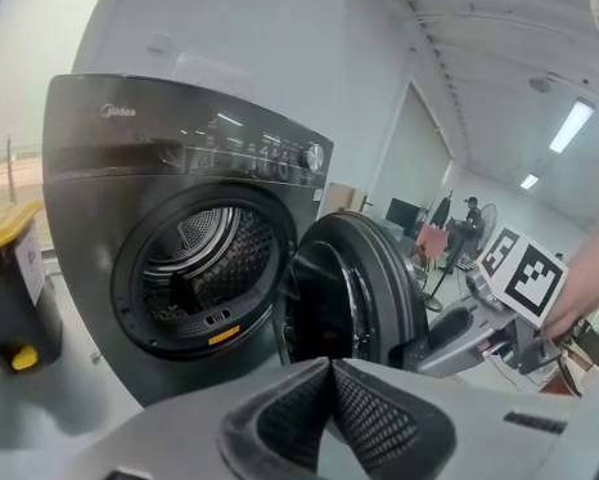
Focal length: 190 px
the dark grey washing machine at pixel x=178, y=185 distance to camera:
0.30m
